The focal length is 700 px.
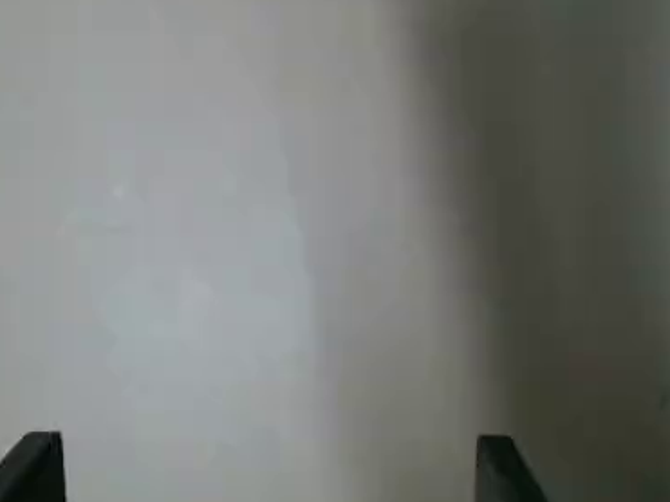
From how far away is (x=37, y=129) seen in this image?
1.820 feet

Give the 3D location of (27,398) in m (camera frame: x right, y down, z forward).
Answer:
(-0.270, 0.129, 0.612)

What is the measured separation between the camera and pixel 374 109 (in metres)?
0.55

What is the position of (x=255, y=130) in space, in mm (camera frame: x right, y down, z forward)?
(-64, -97, 557)

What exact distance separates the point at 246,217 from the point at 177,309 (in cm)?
10.0

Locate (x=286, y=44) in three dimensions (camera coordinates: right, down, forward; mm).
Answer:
(-38, -162, 541)

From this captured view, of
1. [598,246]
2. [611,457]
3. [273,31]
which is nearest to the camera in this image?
[273,31]

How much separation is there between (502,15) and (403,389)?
1.045ft

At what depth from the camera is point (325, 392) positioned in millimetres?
613

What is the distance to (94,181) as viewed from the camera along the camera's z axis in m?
0.57

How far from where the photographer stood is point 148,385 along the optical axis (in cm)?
61.0

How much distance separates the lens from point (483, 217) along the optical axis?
576mm

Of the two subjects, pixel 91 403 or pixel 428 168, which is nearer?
pixel 428 168

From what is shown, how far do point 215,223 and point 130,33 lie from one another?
0.17m

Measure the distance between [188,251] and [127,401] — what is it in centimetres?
14.8

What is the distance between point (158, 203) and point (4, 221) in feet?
0.43

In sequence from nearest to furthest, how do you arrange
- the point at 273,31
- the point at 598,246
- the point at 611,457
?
the point at 273,31
the point at 598,246
the point at 611,457

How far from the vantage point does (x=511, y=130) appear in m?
0.56

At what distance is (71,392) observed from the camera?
61.2 centimetres

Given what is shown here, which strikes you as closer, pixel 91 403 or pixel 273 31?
pixel 273 31

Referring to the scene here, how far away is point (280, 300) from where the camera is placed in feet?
1.94

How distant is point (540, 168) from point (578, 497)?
299 millimetres

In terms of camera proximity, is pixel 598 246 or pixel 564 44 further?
pixel 598 246
